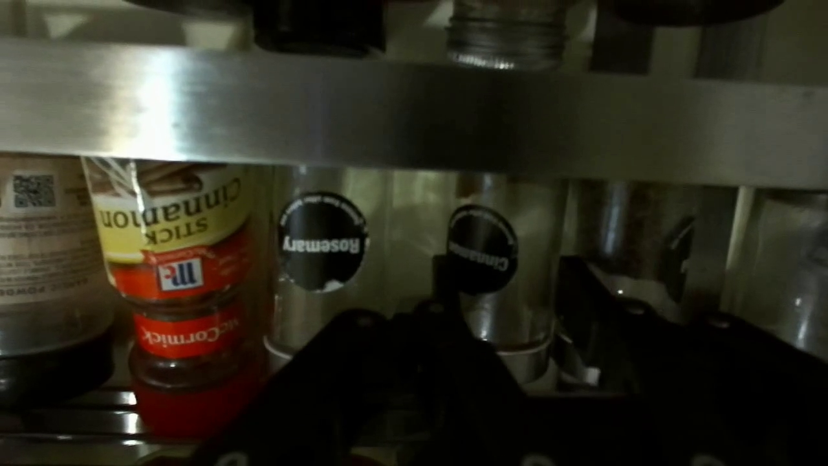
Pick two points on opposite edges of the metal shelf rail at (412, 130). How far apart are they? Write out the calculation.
Physical span ≈ 2.3 cm
Edges: (411, 168), (416, 64)
Apparent span = √((416 − 411)² + (168 − 64)²) = 104 px
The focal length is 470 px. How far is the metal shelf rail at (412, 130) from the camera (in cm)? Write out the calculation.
Distance from the camera = focal length × physical span ÷ apparent span = 470 × 2.3 ÷ 104 = 10.4 cm
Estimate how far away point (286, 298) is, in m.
0.151
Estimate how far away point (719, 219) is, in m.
0.201
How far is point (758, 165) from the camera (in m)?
0.117
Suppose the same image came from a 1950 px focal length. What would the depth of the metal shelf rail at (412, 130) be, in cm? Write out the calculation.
Distance from the camera = focal length × physical span ÷ apparent span = 1950 × 2.3 ÷ 104 = 43.1 cm
